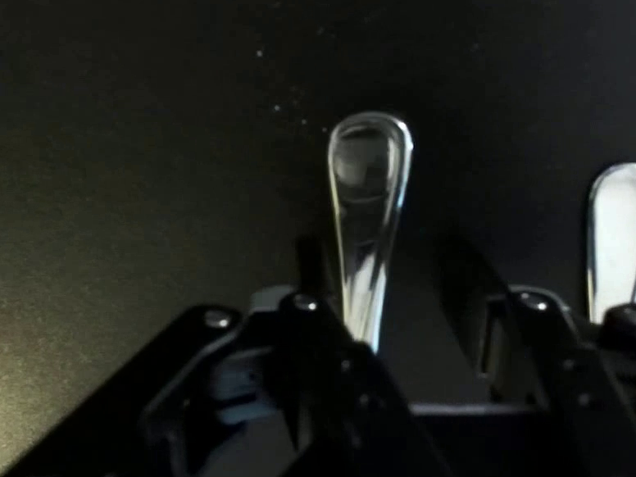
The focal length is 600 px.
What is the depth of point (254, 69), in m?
0.174
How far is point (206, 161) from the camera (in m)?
0.184
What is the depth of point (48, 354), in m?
0.213
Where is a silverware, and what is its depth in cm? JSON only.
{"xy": [371, 143], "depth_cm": 17.4}
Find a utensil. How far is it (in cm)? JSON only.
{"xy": [626, 193], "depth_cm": 16.6}
